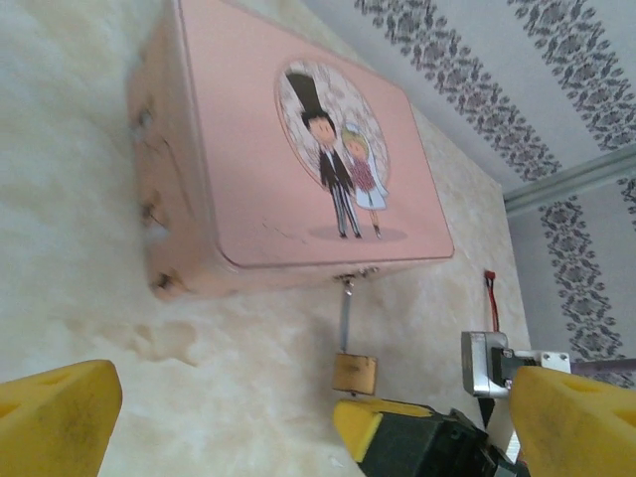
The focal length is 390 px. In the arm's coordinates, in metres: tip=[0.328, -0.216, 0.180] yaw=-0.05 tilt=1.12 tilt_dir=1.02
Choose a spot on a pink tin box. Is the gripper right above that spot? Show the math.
Pink tin box: at (308, 170)
Going straight down, the gripper lands at: (86, 406)
Gap right in the image ≈ 0.071 m
Gap up in the image ≈ 0.139 m
Image right, in the arm's axes = (cos(yaw), sin(yaw)) = (cos(-0.05), sin(-0.05)) = (0.999, -0.050)
Image up, in the arm's axes = (-sin(yaw), cos(yaw)) = (0.050, 0.999)
Move = gap right · image right + gap up · image up = 0.071 · (0.999, -0.050) + 0.139 · (0.050, 0.999) = (0.078, 0.135) m
Target = tip + move = (0.328, -0.216) + (0.078, 0.135) = (0.406, -0.081) m
Distance to move = √(0.078² + 0.135²) = 0.156 m
Lined up (within 0.02 m)? 0.156 ≥ 0.02, so no
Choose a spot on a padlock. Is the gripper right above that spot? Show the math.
Padlock: at (355, 374)
Going straight down, the gripper lands at: (86, 406)
Gap right in the image ≈ 0.155 m
Gap up in the image ≈ 0.027 m
Image right, in the arm's axes = (cos(yaw), sin(yaw)) = (cos(-0.05), sin(-0.05)) = (0.999, -0.050)
Image up, in the arm's axes = (-sin(yaw), cos(yaw)) = (0.050, 0.999)
Move = gap right · image right + gap up · image up = 0.155 · (0.999, -0.050) + 0.027 · (0.050, 0.999) = (0.156, 0.019) m
Target = tip + move = (0.328, -0.216) + (0.156, 0.019) = (0.484, -0.197) m
Distance to move = √(0.156² + 0.019²) = 0.157 m
Lined up (within 0.02 m)? 0.157 ≥ 0.02, so no
